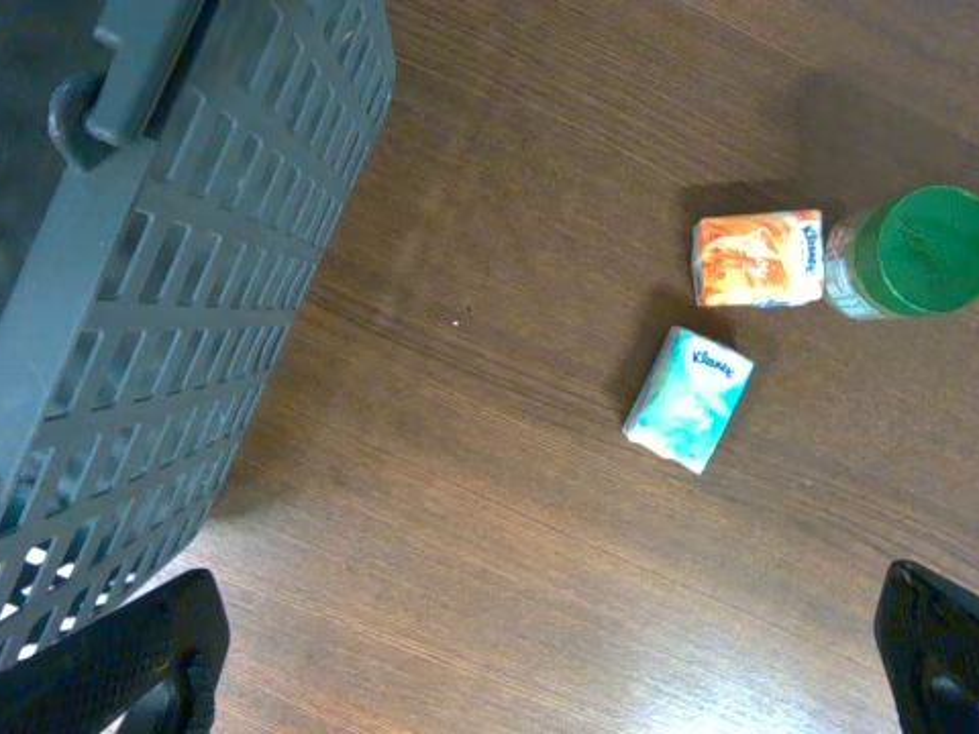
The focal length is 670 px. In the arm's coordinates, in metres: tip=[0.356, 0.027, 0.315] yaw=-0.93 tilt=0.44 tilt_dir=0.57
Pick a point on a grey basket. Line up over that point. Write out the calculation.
Grey basket: at (80, 410)
Spot straight below the gripper: (539, 415)
Error right in the image ≈ -0.139 m
Error up in the image ≈ 0.019 m
Image right, in the arm's axes = (cos(yaw), sin(yaw)) = (cos(-0.93), sin(-0.93)) = (0.598, -0.802)
Image up, in the arm's axes = (-sin(yaw), cos(yaw)) = (0.802, 0.598)
Move = error right × image right + error up × image up = -0.139 × (0.598, -0.802) + 0.019 × (0.802, 0.598) = (-0.068, 0.123) m
Target = tip + move = (0.356, 0.027) + (-0.068, 0.123) = (0.288, 0.150) m
Distance to move = √((-0.068)² + 0.123²) = 0.141 m
Lined up before moving (within 0.02 m)? 0.141 ≥ 0.02, so no
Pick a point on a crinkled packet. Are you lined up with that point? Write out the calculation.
Crinkled packet: at (684, 408)
Spot straight below the gripper: (539, 415)
Error right in the image ≈ 0.085 m
Error up in the image ≈ 0.007 m
Image right, in the arm's axes = (cos(yaw), sin(yaw)) = (cos(-0.93), sin(-0.93)) = (0.598, -0.802)
Image up, in the arm's axes = (-sin(yaw), cos(yaw)) = (0.802, 0.598)
Move = error right × image right + error up × image up = 0.085 × (0.598, -0.802) + 0.007 × (0.802, 0.598) = (0.056, -0.064) m
Target = tip + move = (0.356, 0.027) + (0.056, -0.064) = (0.412, -0.037) m
Distance to move = √(0.056² + (-0.064)²) = 0.085 m
Lined up (within 0.02 m)? 0.085 ≥ 0.02, so no
